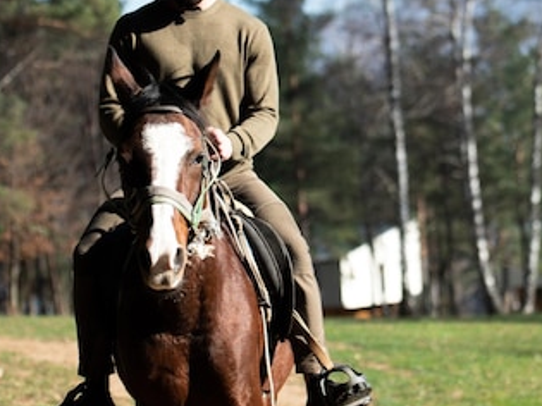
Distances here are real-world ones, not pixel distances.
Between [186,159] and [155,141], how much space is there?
0.54 feet

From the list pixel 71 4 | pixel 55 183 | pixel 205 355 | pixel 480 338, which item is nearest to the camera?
pixel 205 355

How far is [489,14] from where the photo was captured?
54999 mm

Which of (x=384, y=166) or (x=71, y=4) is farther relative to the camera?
(x=384, y=166)

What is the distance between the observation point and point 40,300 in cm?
6189

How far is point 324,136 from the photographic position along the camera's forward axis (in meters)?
52.0

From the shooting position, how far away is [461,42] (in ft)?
142

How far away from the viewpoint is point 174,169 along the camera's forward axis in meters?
5.68

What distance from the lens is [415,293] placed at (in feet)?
164

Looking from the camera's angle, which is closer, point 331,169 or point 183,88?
point 183,88

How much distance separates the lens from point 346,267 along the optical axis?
65.0 meters

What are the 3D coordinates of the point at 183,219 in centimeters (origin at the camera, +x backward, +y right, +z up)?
(-566, -38, -7)

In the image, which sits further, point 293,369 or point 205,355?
point 293,369

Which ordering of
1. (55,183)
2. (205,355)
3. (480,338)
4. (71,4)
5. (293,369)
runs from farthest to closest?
1. (55,183)
2. (71,4)
3. (480,338)
4. (293,369)
5. (205,355)

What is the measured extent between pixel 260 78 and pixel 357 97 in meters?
49.0

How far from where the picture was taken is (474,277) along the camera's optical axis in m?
73.9

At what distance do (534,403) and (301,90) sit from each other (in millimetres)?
37229

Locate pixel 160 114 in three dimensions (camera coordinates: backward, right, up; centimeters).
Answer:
(-587, -50, 40)

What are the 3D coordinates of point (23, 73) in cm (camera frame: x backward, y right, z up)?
(-5047, -962, 505)

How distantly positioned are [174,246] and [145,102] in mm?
866

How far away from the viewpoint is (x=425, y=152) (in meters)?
58.2

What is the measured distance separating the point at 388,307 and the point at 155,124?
195 feet

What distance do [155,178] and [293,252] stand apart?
1634 millimetres
